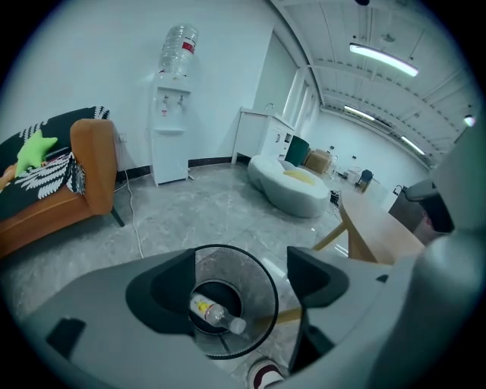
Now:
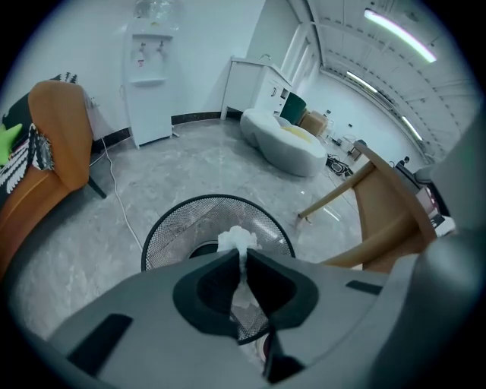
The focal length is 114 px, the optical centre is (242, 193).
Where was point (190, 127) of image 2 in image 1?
[204, 170]
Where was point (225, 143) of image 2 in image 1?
[234, 187]
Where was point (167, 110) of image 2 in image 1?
[185, 155]
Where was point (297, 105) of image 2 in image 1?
[301, 146]
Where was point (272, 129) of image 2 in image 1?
[276, 175]
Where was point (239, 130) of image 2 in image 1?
[247, 175]
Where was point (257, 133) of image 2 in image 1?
[262, 179]
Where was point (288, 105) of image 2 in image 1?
[293, 147]
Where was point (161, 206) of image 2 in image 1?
[172, 243]
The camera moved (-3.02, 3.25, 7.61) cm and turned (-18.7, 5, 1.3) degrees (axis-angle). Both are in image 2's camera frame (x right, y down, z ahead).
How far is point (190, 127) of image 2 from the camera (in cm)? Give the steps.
Same point in image 1: (204, 170)
Lens distortion: too large to triangulate
Estimated depth: about 100.2 cm
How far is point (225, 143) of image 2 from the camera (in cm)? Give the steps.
Same point in image 1: (234, 187)
Lens distortion: small
Without the rotation = (234, 187) rotated by (18.7, -5, -1.3) degrees = (222, 148)
Parallax in y = 148 - 143 = 5 px, too small to triangulate
Estimated depth: about 92.4 cm
